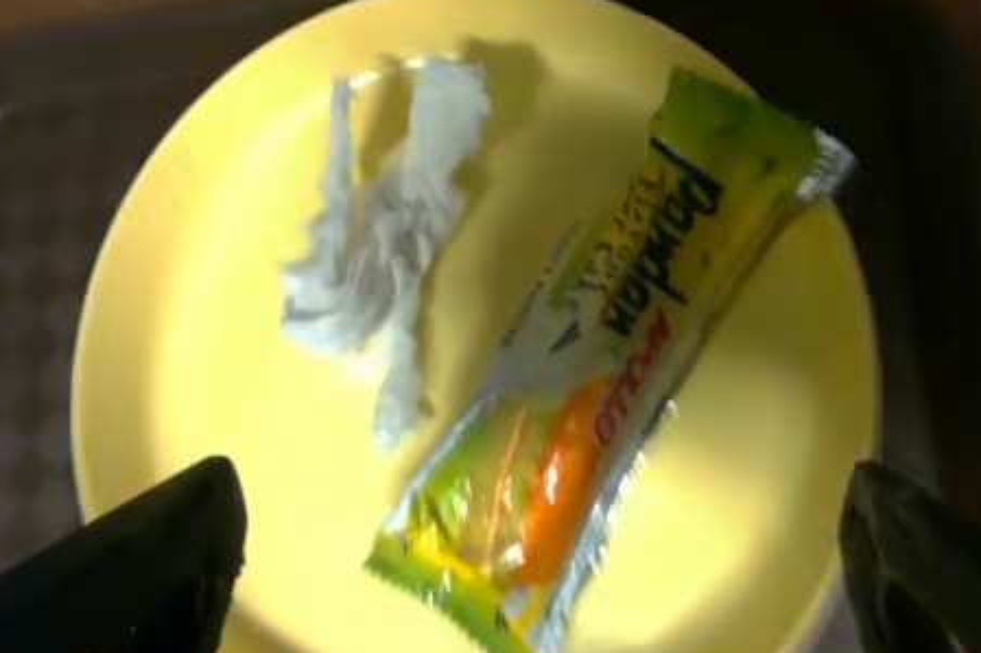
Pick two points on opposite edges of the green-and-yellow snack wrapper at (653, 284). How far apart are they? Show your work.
True size ≈ 13.2 cm
Edge pixels: (452, 617), (764, 102)
Size in the image = sqrt((764 - 452)^2 + (617 - 102)^2) = 602 px
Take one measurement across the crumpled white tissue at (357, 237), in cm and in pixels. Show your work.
True size ≈ 2.9 cm
Edge pixels: (312, 227), (435, 256)
Size in the image = sqrt((435 - 312)^2 + (256 - 227)^2) = 126 px
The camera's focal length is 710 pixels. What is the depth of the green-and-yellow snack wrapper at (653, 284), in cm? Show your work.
Depth = focal length * true size / size in the image = 710 * 13.2 / 602 = 15.6 cm
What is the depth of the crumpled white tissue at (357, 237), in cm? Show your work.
Depth = focal length * true size / size in the image = 710 * 2.9 / 126 = 16.3 cm
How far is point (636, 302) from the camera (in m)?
0.149
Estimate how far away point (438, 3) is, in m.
0.176
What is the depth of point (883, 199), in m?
0.167
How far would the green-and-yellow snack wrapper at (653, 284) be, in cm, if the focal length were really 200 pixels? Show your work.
Depth = focal length * true size / size in the image = 200 * 13.2 / 602 = 4.4 cm
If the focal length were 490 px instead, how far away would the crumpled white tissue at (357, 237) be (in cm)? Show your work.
Depth = focal length * true size / size in the image = 490 * 2.9 / 126 = 11.3 cm
